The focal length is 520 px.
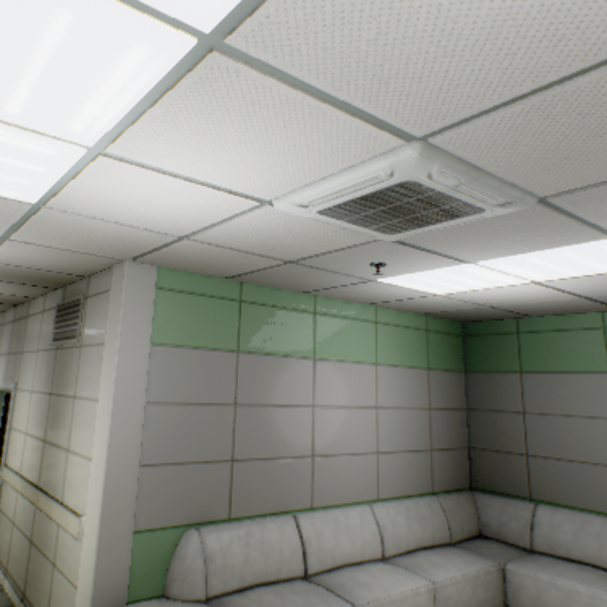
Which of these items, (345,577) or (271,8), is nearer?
(271,8)

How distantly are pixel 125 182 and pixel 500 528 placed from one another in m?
6.15

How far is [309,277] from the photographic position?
486 centimetres

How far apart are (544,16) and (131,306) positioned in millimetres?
3692

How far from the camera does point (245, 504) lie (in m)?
4.94

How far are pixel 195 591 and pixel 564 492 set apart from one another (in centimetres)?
444

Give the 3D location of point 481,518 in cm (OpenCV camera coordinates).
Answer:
(213, 260, 688)

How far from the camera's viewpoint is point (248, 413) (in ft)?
16.6

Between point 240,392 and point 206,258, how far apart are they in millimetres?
1486

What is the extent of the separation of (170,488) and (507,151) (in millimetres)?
3713

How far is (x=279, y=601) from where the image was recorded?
4330mm

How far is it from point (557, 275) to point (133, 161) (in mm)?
3680

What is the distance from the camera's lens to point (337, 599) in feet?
15.0

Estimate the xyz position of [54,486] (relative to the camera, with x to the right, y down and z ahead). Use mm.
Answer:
(-2451, 1765, 5000)

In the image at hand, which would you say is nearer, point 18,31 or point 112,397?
point 18,31

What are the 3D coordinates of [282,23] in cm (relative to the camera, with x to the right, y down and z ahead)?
(-6, -80, 141)

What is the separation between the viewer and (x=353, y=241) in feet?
11.9

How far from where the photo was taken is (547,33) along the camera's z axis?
1.48m

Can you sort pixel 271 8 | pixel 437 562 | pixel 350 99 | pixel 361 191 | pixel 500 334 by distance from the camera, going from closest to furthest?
pixel 271 8 → pixel 350 99 → pixel 361 191 → pixel 437 562 → pixel 500 334

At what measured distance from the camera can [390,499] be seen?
6.27m

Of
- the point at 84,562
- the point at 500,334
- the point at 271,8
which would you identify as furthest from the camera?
the point at 500,334

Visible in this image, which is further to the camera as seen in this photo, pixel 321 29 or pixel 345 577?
pixel 345 577

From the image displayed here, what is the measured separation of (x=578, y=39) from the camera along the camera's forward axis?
1514 millimetres
